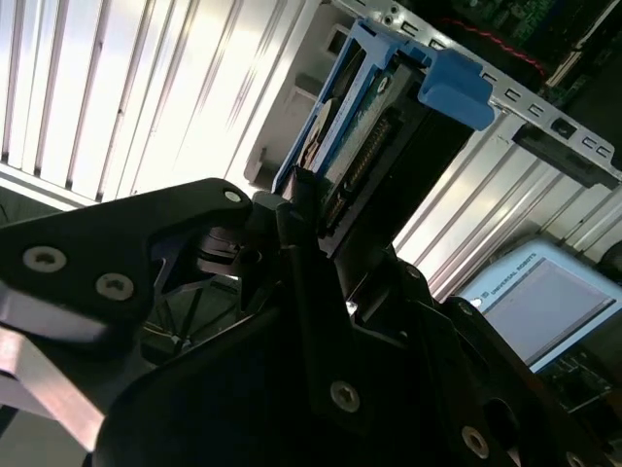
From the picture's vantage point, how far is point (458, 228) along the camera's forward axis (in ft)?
1.755

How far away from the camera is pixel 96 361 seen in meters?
0.065

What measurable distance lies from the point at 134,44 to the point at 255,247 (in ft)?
1.340

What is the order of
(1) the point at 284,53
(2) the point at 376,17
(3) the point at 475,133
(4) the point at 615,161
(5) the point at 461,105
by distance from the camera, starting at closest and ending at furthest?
(5) the point at 461,105 < (2) the point at 376,17 < (4) the point at 615,161 < (1) the point at 284,53 < (3) the point at 475,133

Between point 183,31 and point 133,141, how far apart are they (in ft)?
0.483

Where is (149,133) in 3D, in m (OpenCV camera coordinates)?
(-0.196, -0.120, 0.470)

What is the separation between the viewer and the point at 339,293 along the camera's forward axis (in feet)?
0.293

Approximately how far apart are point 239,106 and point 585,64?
376mm

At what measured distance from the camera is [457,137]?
0.359 ft

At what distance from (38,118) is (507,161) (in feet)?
1.901

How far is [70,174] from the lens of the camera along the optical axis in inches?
19.69

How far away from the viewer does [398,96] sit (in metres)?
0.109

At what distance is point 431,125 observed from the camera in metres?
0.109

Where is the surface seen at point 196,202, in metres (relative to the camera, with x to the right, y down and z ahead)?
(-0.029, -0.007, 0.099)

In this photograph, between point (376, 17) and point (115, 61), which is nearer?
point (376, 17)

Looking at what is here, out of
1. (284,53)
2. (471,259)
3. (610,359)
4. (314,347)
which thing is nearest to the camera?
(314,347)

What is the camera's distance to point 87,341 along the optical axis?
0.208ft

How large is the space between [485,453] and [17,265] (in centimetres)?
8.6

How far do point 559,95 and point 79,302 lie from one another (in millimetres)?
500

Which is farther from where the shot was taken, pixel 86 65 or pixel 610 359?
pixel 610 359

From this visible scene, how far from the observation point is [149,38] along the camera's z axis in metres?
0.413

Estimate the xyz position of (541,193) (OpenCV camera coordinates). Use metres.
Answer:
(0.307, -0.051, 0.505)

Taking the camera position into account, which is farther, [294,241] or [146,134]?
[146,134]
